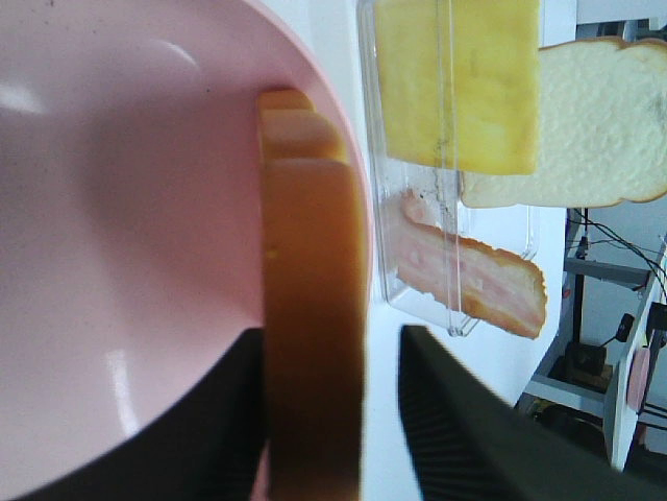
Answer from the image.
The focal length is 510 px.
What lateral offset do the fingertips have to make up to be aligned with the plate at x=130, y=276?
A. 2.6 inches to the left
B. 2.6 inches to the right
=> A
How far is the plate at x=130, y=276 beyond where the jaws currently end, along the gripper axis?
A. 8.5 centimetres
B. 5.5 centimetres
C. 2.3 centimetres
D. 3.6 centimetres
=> B
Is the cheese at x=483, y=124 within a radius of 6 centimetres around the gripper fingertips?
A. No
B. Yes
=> A
